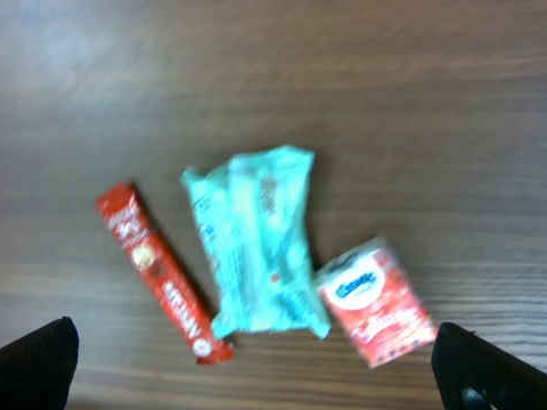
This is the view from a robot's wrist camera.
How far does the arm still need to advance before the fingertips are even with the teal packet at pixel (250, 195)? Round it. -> 13 cm forward.
